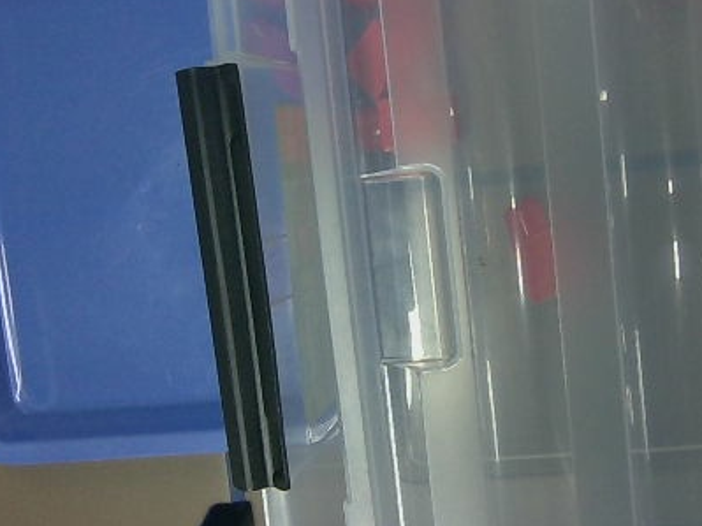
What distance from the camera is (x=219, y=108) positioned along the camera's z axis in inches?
12.97

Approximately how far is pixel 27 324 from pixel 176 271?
0.350 ft

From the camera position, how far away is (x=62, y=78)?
20.74 inches

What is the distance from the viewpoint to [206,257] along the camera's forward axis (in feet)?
1.121

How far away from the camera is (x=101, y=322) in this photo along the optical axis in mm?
546

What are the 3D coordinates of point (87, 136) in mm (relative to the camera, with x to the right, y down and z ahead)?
(-165, -80, 530)

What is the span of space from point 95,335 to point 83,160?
11.2cm

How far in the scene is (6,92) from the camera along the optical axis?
0.535 metres

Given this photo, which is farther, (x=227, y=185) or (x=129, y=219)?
(x=129, y=219)

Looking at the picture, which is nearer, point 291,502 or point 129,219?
point 291,502

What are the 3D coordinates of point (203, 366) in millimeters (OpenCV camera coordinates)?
(-94, 66, 538)

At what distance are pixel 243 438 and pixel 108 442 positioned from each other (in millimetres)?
217

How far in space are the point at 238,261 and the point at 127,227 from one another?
21.8 cm

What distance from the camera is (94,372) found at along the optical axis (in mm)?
552

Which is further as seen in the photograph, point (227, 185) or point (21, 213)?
point (21, 213)

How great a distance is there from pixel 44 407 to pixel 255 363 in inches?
10.81

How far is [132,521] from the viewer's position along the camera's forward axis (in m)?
0.563

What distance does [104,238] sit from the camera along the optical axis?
53.7 centimetres

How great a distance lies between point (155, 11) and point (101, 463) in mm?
293

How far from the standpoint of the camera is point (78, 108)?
0.528 metres

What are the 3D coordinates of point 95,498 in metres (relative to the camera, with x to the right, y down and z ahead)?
(-0.166, 0.154, 0.564)
